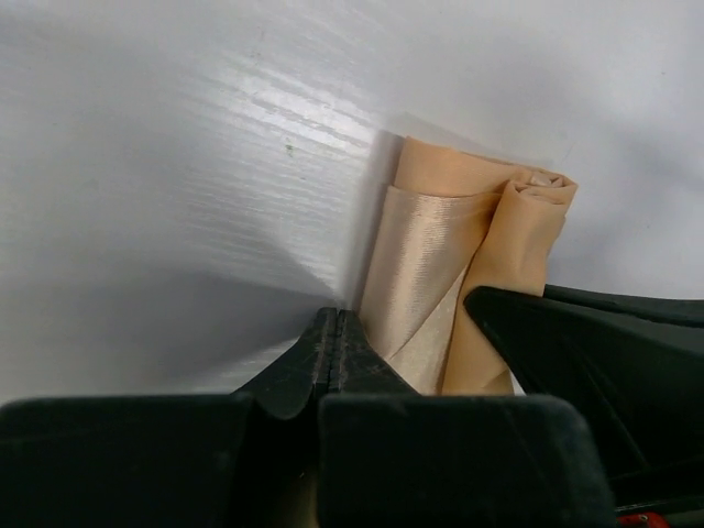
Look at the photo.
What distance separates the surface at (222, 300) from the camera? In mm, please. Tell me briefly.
Maybe 127 millimetres.
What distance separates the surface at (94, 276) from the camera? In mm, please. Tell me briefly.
Maybe 107 millimetres.
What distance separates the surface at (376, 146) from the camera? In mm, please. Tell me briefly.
Maybe 133 millimetres.
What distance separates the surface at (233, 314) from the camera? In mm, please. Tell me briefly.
Maybe 131 millimetres.
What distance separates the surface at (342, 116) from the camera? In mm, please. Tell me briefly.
Maybe 124 millimetres.
